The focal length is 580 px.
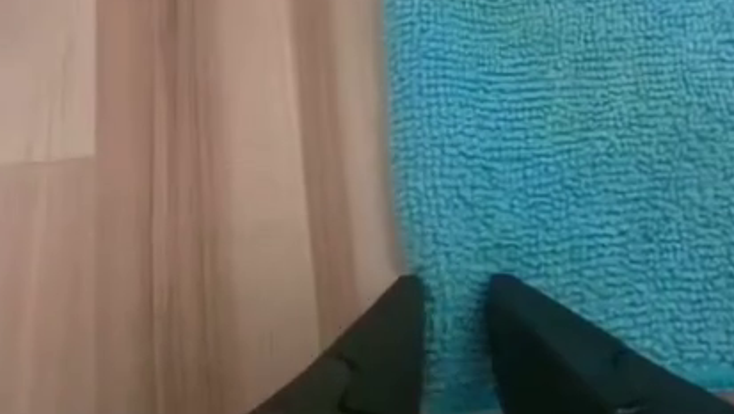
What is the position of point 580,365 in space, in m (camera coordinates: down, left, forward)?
(0.019, -0.026, 0.069)

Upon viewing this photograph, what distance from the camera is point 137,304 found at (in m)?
0.113

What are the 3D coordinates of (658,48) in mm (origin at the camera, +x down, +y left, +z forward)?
(-33, -61, 117)

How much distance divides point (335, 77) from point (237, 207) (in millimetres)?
33

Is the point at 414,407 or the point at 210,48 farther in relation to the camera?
the point at 210,48

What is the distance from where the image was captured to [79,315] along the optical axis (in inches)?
4.47

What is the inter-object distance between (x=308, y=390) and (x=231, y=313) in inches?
2.02

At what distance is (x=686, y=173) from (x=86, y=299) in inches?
4.71

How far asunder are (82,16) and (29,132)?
0.091 ft

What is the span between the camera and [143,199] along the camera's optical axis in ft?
0.387

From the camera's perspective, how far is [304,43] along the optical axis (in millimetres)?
123

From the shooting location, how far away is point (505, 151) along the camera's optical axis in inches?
4.47

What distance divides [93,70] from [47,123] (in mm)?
15

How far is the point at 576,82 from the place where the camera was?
0.380 ft

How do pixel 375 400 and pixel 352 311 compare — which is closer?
pixel 375 400

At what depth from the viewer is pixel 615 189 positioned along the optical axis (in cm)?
11.0

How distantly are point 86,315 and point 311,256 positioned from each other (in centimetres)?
4.4

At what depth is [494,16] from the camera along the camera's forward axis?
0.121 meters

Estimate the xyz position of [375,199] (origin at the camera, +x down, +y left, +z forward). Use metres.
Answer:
(-0.001, -0.002, 0.114)

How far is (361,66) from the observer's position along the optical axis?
121mm
